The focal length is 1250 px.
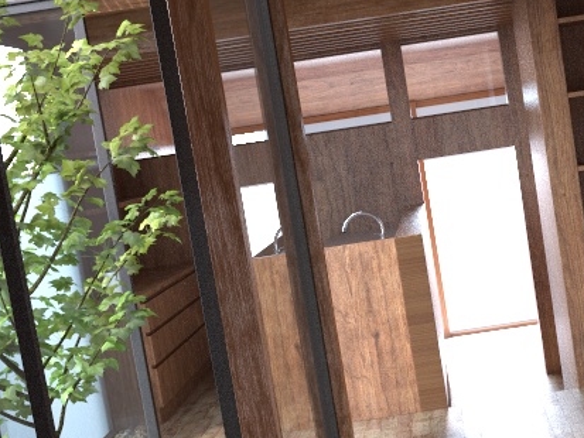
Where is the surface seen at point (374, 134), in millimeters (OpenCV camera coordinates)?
(585, -598, 8945)

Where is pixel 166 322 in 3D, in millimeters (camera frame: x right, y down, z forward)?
(-766, 642, 7855)

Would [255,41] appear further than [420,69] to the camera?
No

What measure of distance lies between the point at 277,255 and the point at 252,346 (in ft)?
4.12

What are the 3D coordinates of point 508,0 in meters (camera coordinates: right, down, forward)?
(1.21, -1.23, 7.00)

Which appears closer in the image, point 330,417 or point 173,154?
point 330,417

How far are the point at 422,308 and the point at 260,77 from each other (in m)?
1.87

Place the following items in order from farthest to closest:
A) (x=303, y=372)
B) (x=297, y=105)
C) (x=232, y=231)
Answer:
(x=297, y=105) > (x=303, y=372) > (x=232, y=231)

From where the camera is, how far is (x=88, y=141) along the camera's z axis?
5.78 metres

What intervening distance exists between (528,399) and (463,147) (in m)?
2.86

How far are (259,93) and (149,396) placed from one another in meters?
1.60

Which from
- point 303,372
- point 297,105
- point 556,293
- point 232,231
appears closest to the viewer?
point 232,231

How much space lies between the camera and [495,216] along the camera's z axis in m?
11.1

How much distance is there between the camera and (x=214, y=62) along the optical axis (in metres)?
3.57

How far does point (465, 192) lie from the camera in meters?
11.1

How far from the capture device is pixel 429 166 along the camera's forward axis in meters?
11.1

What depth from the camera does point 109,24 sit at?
22.9 ft

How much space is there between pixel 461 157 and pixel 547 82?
476 centimetres

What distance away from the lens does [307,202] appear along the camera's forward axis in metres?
5.68

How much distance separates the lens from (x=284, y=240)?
512 centimetres

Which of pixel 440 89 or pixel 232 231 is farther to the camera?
pixel 440 89

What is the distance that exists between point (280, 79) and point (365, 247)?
49.4 inches

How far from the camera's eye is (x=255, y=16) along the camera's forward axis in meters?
5.31
